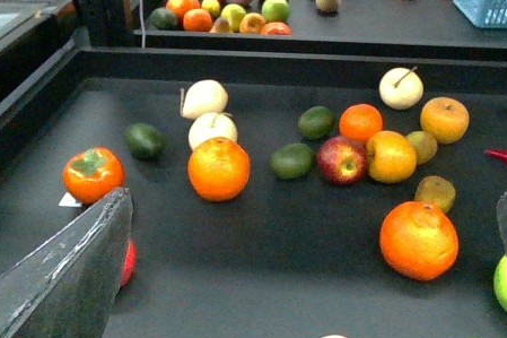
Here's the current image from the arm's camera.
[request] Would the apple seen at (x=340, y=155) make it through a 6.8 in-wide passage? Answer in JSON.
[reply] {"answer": true}
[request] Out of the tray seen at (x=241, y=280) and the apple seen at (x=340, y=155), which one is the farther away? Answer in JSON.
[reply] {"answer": "apple"}
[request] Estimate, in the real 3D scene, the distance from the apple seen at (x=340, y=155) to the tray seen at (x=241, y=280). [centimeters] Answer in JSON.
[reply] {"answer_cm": 25.7}
